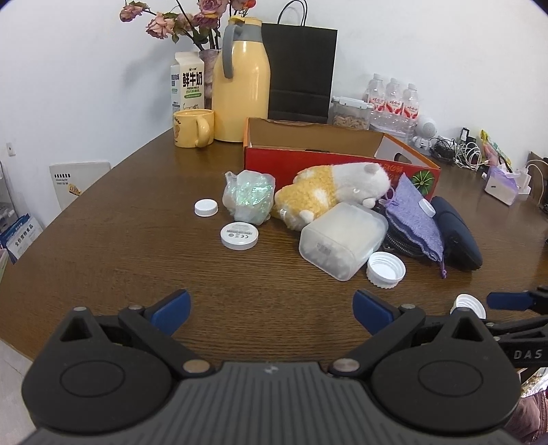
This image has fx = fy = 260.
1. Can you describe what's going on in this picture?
A dark brown table holds a scatter of small items, including white round discs, crumpled plastic packets and a wrapped block, in front of a shallow red box. Behind them are a yellow pitcher, a yellow mug, a carton, flowers and some clear plastic bottles. Black gripper parts show along the bottom and right edges.
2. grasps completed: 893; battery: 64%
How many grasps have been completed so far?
893 grasps
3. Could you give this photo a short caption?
A robot gripper reaches over a brown table scattered with packets, white discs and household items.
4. How far is the red cardboard box at <288, 160> away from the yellow thermos at <241, 82> (centimeters)? Just the number.
29.8
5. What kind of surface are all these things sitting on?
A dark brown wooden tabletop
